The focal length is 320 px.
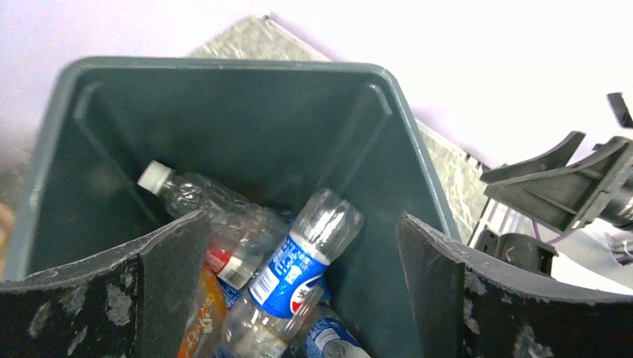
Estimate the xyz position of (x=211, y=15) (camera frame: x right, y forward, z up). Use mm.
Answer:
(-224, 689, 358)

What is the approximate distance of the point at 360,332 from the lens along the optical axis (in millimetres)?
365

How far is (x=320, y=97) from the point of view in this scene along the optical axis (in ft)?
1.01

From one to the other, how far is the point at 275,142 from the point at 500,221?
1.788ft

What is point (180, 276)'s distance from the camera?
0.388 feet

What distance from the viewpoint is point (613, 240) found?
0.70 m

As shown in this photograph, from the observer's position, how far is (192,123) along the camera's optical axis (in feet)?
1.01

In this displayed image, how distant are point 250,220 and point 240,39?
21.31 inches

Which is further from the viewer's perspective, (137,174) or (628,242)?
(628,242)

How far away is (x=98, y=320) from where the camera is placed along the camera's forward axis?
2.92 inches

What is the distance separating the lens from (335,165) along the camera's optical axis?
1.320 feet

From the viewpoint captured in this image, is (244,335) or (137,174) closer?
(137,174)

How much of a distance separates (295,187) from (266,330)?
0.19 meters

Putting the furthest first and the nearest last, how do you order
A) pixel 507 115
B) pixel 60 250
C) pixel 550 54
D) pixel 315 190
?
pixel 507 115 > pixel 550 54 > pixel 315 190 > pixel 60 250

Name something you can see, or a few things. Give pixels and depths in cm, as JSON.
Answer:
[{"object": "white-capped bottle", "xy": [190, 195], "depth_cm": 34.1}]

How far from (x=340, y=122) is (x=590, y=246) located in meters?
0.70

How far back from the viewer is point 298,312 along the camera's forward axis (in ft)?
1.18

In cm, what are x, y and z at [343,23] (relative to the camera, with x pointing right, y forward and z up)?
(6.3, 72.4, 35.6)
